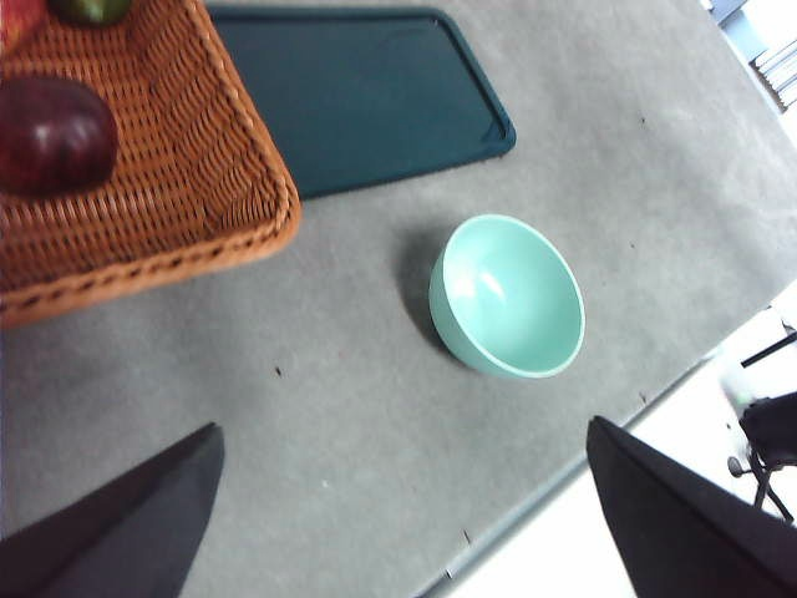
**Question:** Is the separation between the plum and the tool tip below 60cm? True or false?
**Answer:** true

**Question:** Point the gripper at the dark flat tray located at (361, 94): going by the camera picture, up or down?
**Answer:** Up, as the camera sees it.

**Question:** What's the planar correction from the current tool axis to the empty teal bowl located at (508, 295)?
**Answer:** Move the gripper 7.9cm to the right and 8.3cm down.

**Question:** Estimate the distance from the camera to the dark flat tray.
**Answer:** Somewhere near 46.6cm.

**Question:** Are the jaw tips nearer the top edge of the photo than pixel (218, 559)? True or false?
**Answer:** True.

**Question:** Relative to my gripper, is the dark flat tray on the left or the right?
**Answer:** Left, no doubt.

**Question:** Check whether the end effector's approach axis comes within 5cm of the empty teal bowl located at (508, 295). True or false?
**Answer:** false

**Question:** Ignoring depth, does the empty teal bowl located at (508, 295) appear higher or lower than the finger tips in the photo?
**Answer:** The empty teal bowl located at (508, 295) is higher in the photo.

